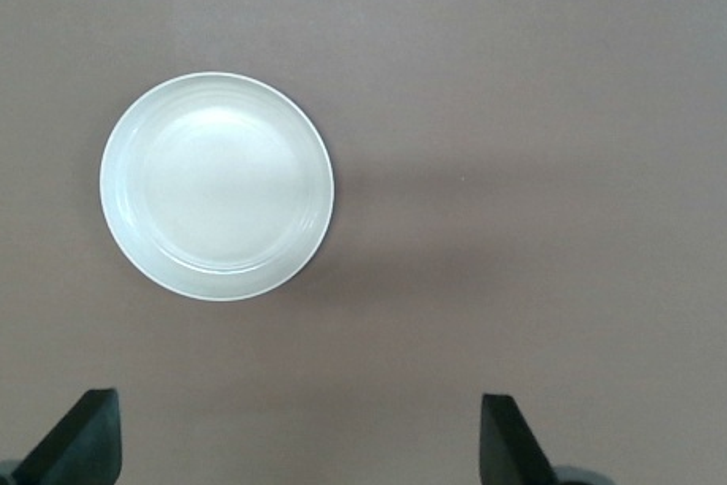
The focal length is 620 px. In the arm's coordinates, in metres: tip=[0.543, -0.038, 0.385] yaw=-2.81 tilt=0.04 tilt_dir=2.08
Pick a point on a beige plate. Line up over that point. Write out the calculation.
Beige plate: pixel (217, 186)
Where the gripper would land: (326, 186)
Gap right in the image: about -0.096 m
Gap up in the image: about -0.001 m
Image right, in the arm's axes = (cos(yaw), sin(yaw)) = (cos(-2.81), sin(-2.81)) = (-0.946, -0.326)
Image up, in the arm's axes = (-sin(yaw), cos(yaw)) = (0.326, -0.946)
Move = gap right * image right + gap up * image up = -0.096 * (-0.946, -0.326) + (-0.001) * (0.326, -0.946) = (0.090, 0.032) m
Target = tip + move = (0.543, -0.038) + (0.090, 0.032) = (0.633, -0.006) m
Length of the move = sqrt(0.090^2 + 0.032^2) = 0.096 m
Lined up before moving (within 0.02 m)? 0.096 >= 0.02, so no
